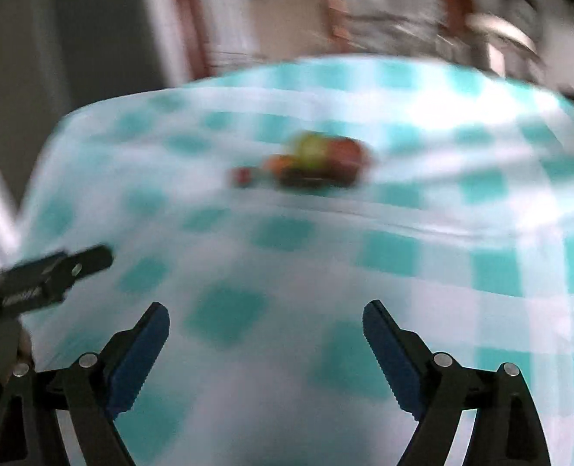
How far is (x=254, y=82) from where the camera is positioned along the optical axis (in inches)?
17.15

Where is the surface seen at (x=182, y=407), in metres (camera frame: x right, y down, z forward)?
(-0.071, 0.123, 0.148)

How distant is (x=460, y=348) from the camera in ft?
0.510

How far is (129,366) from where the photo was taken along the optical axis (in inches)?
2.66

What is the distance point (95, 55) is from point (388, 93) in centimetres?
101.9

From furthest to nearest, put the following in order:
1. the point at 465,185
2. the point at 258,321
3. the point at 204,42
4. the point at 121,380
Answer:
the point at 204,42, the point at 465,185, the point at 258,321, the point at 121,380

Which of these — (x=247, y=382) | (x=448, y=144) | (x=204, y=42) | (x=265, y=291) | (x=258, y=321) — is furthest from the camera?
(x=204, y=42)

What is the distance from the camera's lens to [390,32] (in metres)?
1.129

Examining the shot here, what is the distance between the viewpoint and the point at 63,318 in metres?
0.219

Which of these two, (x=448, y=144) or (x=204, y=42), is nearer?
(x=448, y=144)

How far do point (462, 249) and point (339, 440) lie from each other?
0.702 feet

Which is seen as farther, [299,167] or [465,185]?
[299,167]

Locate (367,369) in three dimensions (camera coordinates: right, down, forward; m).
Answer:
(0.057, 0.093, 0.160)

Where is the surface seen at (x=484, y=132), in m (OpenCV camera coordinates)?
(0.297, -0.149, 0.297)

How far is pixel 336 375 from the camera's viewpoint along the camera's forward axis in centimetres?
16.1

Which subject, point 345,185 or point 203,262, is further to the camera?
point 345,185

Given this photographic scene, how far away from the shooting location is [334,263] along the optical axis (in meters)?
0.247

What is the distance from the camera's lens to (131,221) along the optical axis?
339mm

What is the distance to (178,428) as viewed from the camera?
134mm

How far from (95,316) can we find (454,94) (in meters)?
0.563

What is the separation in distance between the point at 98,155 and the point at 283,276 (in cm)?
32.1

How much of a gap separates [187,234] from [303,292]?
0.174 meters

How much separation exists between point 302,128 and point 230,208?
0.190 m
